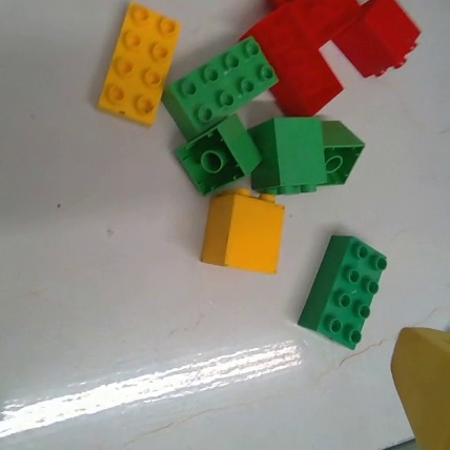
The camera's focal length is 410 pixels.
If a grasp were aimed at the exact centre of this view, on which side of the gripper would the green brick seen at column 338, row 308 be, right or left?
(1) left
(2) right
2
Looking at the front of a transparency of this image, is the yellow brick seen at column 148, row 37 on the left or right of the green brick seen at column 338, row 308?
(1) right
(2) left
2
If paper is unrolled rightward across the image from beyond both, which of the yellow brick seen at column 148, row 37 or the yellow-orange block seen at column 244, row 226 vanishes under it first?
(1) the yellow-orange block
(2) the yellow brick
2
